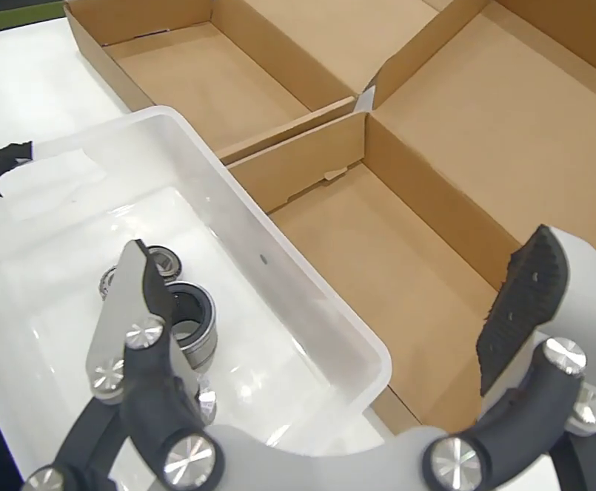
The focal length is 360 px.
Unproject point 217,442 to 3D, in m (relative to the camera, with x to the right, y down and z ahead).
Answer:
(-0.014, 0.034, 0.066)

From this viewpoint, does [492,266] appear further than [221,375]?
Yes

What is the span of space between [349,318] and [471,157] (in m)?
0.236

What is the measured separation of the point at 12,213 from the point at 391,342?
0.346 m

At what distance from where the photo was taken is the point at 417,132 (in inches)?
15.04

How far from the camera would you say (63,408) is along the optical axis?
0.936ft

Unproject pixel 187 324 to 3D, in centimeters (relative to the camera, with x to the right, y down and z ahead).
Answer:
(-8.6, 6.0, 29.2)

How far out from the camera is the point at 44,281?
330 mm

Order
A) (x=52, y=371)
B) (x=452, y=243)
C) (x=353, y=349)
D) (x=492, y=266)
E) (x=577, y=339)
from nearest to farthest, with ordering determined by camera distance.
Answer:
(x=577, y=339)
(x=353, y=349)
(x=52, y=371)
(x=492, y=266)
(x=452, y=243)

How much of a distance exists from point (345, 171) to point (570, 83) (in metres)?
0.267

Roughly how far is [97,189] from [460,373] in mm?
384

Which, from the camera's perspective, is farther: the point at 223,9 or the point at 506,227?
the point at 223,9

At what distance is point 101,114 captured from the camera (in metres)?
0.434

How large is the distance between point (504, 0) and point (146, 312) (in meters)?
0.470

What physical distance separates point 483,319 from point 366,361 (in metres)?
0.186

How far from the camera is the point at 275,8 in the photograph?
475 millimetres

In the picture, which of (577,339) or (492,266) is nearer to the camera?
(577,339)

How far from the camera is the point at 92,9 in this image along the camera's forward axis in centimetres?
44.3

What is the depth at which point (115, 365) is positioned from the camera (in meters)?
0.088

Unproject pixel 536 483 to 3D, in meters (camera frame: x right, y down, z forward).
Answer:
(0.204, 0.208, 0.284)

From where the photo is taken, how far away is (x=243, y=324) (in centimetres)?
33.5

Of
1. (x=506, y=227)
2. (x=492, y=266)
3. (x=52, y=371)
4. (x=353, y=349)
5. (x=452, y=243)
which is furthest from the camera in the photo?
(x=452, y=243)

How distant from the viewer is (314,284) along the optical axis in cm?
26.1
